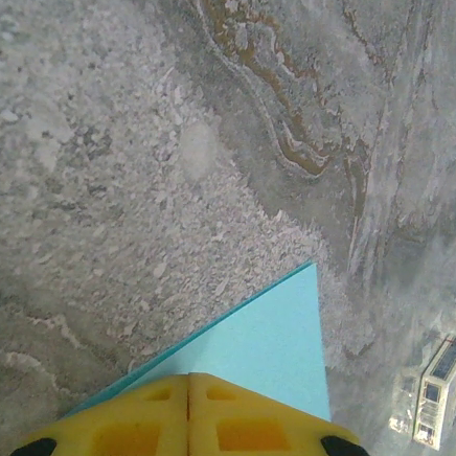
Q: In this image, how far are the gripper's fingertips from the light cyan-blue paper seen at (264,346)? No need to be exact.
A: 4 centimetres
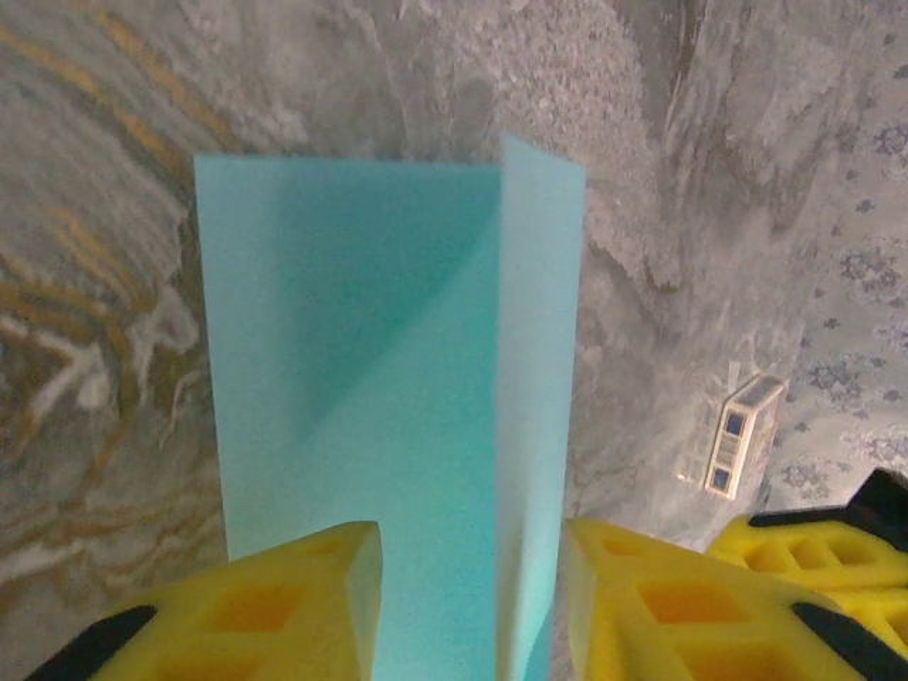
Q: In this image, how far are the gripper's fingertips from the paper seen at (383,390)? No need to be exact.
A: 3 centimetres
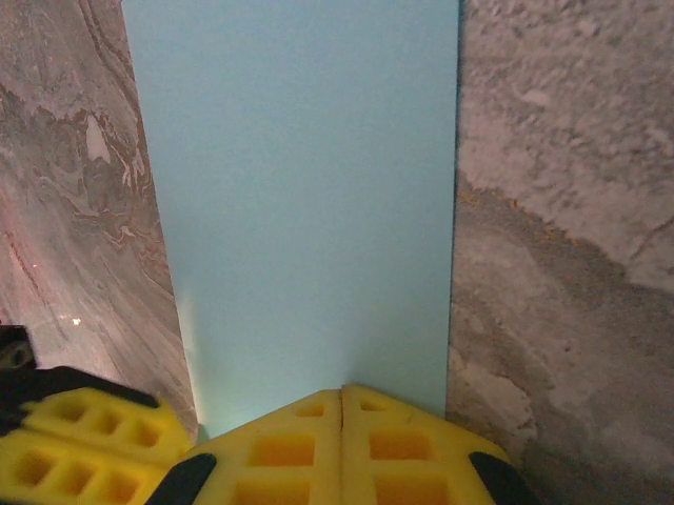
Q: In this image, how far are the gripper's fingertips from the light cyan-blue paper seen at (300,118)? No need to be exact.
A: 6 centimetres
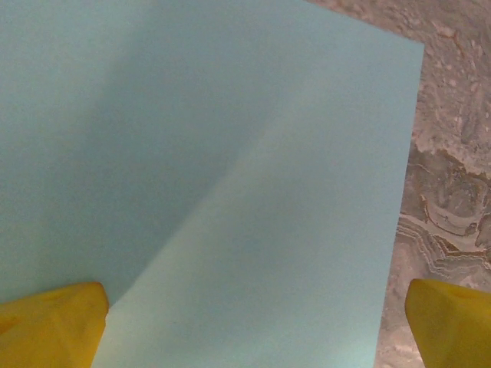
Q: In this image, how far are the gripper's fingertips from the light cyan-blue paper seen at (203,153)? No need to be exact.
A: 5 centimetres
